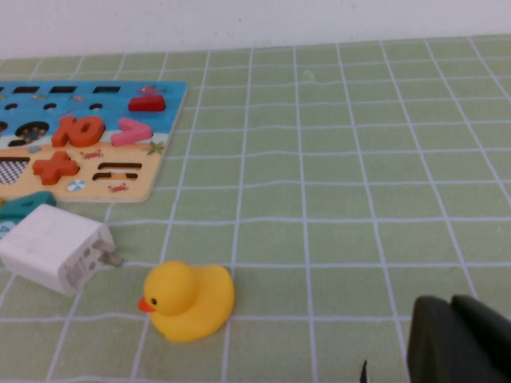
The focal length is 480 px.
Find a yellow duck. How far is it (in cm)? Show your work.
Location: (188, 299)
Opposite edges: (143, 297), (232, 308)
Size in pixels = sqrt((232 - 143)^2 + (308 - 297)^2) = 90 px
Physical size ≈ 5.3 cm
Depth = focal length * physical size / size in pixels = 480 * 5.3 / 90 = 28.3 cm
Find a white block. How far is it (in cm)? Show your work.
Location: (49, 250)
Opposite edges: (40, 284), (70, 213)
Size in pixels = sqrt((70 - 40)^2 + (284 - 213)^2) = 77 px
Physical size ≈ 5.0 cm
Depth = focal length * physical size / size in pixels = 480 * 5.0 / 77 = 31.2 cm
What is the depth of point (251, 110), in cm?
45.6
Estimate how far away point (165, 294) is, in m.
0.269
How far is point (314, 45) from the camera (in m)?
0.546
